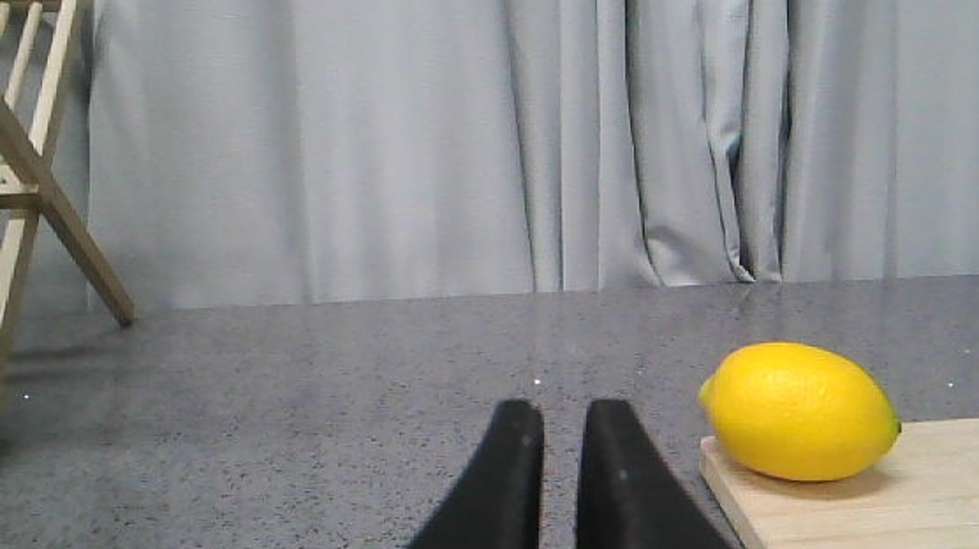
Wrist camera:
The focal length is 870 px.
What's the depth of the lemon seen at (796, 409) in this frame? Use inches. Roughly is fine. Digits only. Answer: 15
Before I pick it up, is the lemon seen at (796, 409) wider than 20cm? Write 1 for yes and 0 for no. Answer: 0
